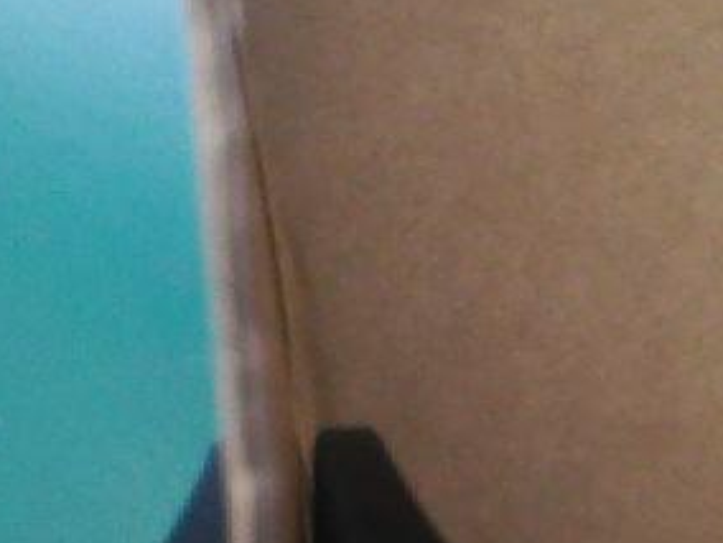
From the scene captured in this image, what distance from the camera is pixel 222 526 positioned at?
98 mm

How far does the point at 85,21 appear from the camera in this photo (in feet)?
1.09

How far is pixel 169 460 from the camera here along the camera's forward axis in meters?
0.33

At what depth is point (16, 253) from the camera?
0.35m

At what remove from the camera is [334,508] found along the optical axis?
0.10m

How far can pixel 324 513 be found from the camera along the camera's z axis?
101 millimetres

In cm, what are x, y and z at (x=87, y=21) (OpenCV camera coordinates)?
(-7.4, -6.7, 33.3)

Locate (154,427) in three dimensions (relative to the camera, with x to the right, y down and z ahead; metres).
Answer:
(-0.054, 0.040, 0.327)

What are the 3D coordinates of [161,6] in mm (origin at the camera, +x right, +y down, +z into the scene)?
(-52, -69, 321)

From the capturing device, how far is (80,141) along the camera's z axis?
0.34 metres

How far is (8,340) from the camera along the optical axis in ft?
1.15

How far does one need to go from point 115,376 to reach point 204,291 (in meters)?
0.04

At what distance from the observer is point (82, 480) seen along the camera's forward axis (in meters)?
0.34

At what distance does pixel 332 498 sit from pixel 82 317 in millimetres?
246
